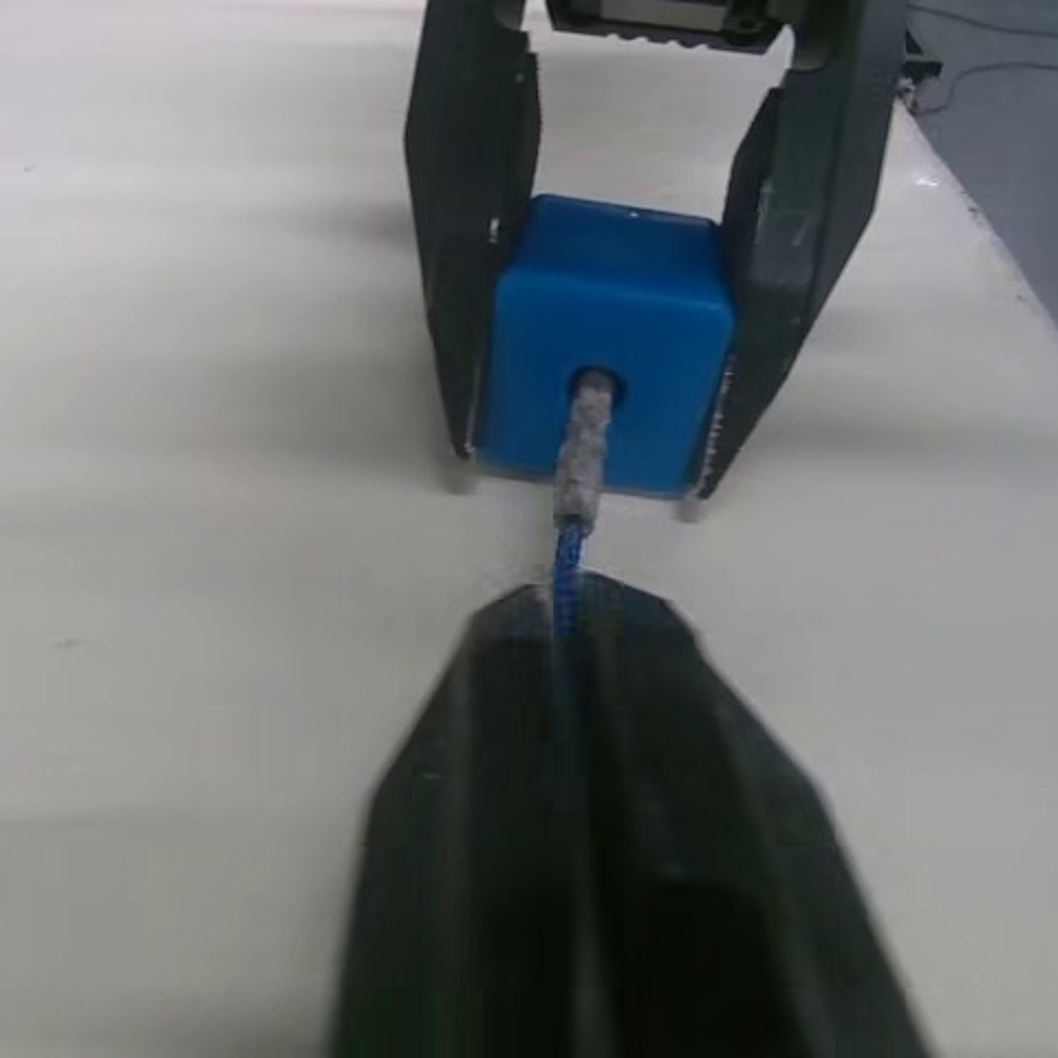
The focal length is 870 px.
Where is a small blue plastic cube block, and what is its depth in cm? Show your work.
Location: (609, 342)
Endpoints: (495, 328), (724, 365)
Size in pixels = sqrt((724 - 495)^2 + (365 - 328)^2) = 232 px
True size: about 2.9 cm
Distance from the camera = focal length * true size / size in pixels = 870 * 2.9 / 232 = 10.9 cm
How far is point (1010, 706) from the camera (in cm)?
10.1
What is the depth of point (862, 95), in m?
0.104
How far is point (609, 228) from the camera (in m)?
0.116
